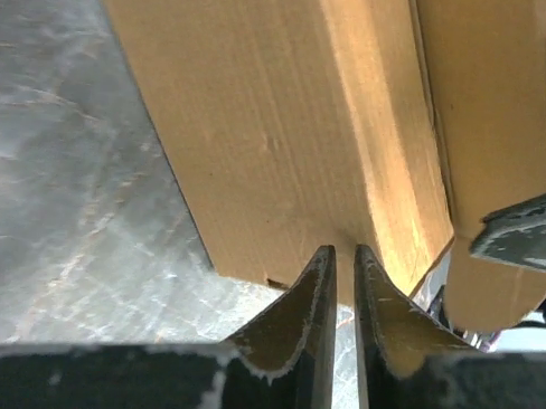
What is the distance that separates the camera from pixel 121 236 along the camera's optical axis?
187 mm

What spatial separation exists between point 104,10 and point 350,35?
0.10 meters

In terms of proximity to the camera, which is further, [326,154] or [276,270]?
[276,270]

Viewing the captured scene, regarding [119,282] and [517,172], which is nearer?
[517,172]

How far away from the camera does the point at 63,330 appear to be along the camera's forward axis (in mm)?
175

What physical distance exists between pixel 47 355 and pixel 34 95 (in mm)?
143

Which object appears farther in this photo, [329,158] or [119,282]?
[119,282]

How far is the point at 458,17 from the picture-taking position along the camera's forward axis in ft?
0.46

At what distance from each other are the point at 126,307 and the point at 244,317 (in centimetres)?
6.3

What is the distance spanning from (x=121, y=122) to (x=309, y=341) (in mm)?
131

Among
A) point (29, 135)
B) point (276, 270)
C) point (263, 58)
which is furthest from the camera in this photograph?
point (276, 270)

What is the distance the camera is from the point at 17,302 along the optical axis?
0.16m

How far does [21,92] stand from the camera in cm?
15.8

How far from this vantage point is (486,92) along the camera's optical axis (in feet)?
0.47

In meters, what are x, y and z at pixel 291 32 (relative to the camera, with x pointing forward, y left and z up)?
(0.124, -0.005, 0.044)

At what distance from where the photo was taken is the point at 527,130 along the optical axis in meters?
0.14

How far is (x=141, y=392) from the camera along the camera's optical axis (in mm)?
35

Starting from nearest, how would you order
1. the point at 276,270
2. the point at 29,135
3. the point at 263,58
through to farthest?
the point at 263,58 < the point at 29,135 < the point at 276,270

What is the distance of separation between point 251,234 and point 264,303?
0.07 meters

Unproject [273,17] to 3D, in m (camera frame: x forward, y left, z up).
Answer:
(0.125, 0.000, 0.048)

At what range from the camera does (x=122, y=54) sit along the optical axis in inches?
7.10

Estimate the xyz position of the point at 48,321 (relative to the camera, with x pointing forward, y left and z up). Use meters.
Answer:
(0.171, 0.072, -0.038)

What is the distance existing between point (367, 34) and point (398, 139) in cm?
3.3
